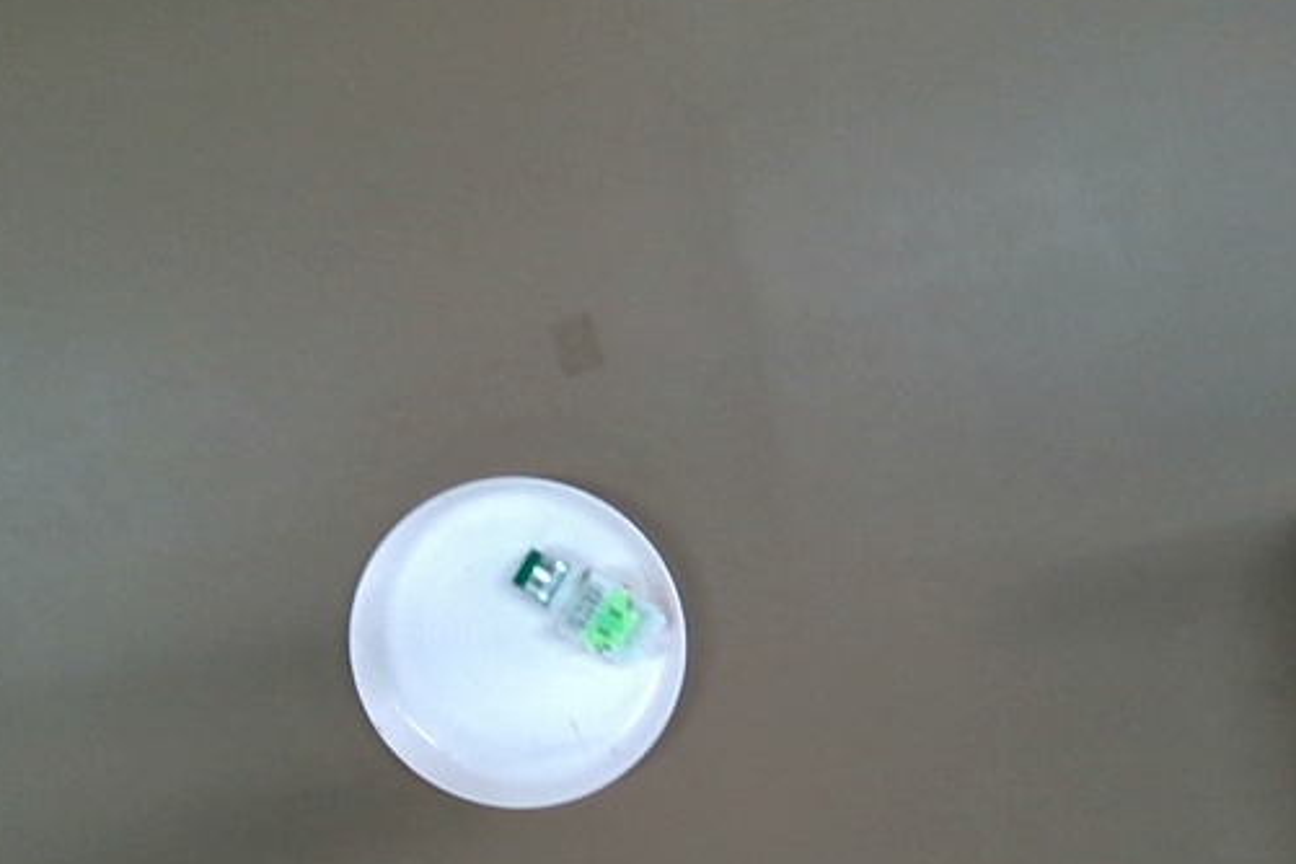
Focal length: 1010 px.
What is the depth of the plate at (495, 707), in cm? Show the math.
Real size ≈ 18.7 cm
Edges: (399, 523), (637, 761)
Size in the image = √((637 - 399)² + (761 - 523)²) = 337 px
Depth = focal length × real size / size in the image = 1010 × 18.7 / 337 = 56.0 cm
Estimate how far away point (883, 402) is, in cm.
55.1
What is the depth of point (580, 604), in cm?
53.6
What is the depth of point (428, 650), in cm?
56.8
